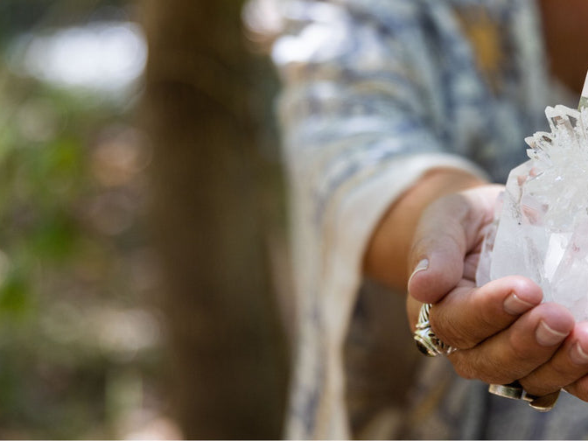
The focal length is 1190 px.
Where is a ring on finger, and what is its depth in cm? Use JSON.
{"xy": [525, 395], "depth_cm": 50.9}
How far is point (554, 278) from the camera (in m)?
0.53
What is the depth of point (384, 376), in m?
0.70
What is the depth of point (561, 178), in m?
0.54
